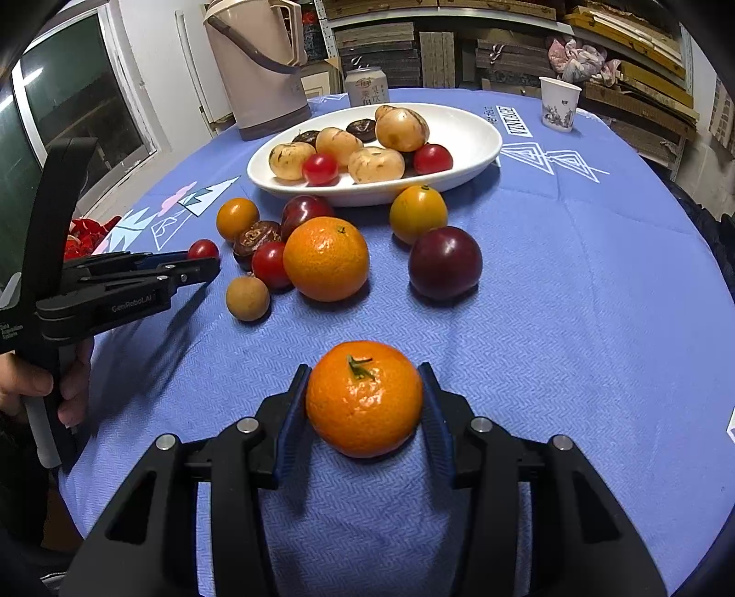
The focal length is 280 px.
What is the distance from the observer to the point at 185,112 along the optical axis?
1.026 metres

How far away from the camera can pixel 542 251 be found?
0.529ft

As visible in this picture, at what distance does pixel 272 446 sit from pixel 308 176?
0.713ft

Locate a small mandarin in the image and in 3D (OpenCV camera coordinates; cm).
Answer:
(364, 398), at (0.0, 3.1, 8.8)

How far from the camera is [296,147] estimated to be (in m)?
0.227

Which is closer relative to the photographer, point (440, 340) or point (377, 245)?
point (440, 340)

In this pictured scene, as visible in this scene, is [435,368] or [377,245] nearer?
[435,368]

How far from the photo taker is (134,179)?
0.930 meters

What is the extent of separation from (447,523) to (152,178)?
5.244ft

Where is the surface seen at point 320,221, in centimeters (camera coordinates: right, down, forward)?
(-2.3, -4.3, 14.6)

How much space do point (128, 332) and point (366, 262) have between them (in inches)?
8.56

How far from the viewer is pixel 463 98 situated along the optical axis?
0.429 m

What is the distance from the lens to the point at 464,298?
0.150 metres

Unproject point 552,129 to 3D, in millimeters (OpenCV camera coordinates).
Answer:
(297, -270, 305)

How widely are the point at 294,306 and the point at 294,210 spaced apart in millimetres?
62

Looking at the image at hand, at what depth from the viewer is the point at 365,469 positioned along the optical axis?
10.4 centimetres

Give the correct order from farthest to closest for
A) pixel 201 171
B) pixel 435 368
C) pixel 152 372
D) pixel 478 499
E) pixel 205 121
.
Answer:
pixel 205 121
pixel 201 171
pixel 152 372
pixel 435 368
pixel 478 499

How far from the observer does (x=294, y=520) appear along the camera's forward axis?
0.300 feet
